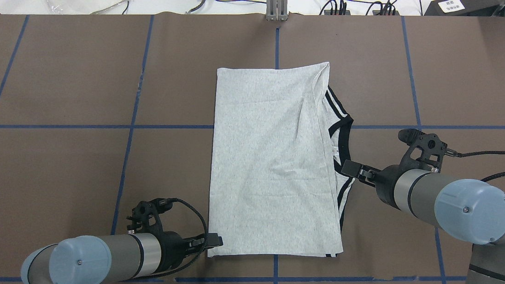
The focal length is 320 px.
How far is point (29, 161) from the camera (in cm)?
85.7
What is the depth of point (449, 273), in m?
0.766
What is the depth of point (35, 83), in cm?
93.5
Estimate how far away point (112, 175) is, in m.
0.844
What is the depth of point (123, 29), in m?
1.018
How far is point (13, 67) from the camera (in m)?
0.953
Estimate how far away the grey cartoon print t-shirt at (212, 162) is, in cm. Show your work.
Actual size ≈ 52.9 cm
Opposite edges: (208, 256), (217, 68)
Apparent size = sqrt((217 - 208)^2 + (256 - 68)^2) = 188 px
Distance from the camera = focal length * actual size / apparent size = 320 * 52.9 / 188 = 90.0 cm
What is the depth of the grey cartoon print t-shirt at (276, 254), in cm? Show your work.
Actual size ≈ 32.1 cm
Opposite edges: (208, 256), (343, 251)
Apparent size = sqrt((343 - 208)^2 + (256 - 251)^2) = 135 px
Distance from the camera = focal length * actual size / apparent size = 320 * 32.1 / 135 = 76.1 cm
